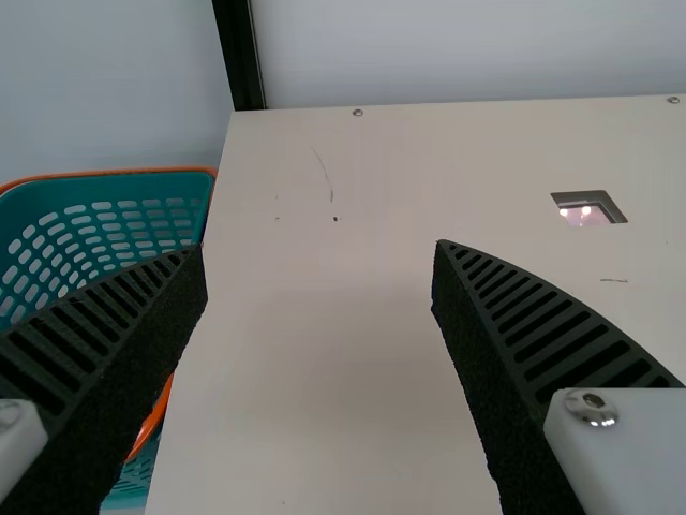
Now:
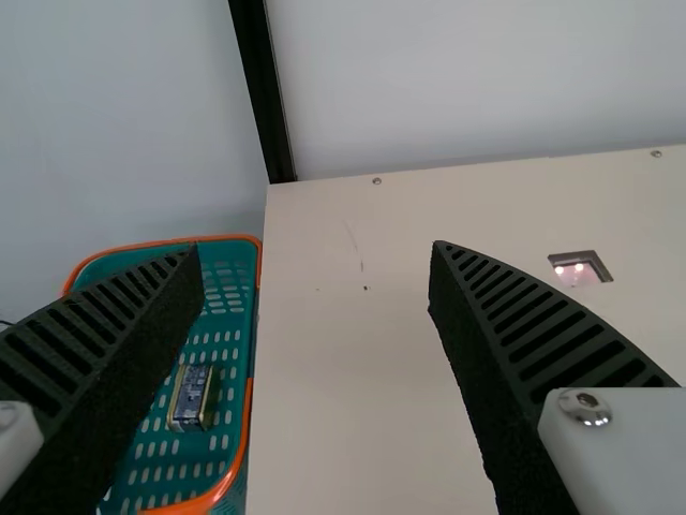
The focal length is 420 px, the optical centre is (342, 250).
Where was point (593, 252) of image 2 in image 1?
[603, 192]
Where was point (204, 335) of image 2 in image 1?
hidden
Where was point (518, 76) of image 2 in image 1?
out of view
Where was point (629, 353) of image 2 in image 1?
on the gripper
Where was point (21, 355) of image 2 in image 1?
on the gripper
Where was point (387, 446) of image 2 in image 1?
[347, 397]
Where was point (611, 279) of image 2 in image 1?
[625, 220]
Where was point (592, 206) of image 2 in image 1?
[601, 148]
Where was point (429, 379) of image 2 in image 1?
[405, 321]
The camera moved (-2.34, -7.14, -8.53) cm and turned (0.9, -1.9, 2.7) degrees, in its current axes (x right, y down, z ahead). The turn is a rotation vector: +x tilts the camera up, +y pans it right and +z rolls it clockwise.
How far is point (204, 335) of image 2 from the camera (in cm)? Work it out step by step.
Same point in image 1: hidden, so can't triangulate
Estimated depth ~ 74.4 cm
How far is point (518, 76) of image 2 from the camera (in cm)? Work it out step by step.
Same point in image 1: out of view, so can't triangulate
Estimated depth ~ 63.4 cm
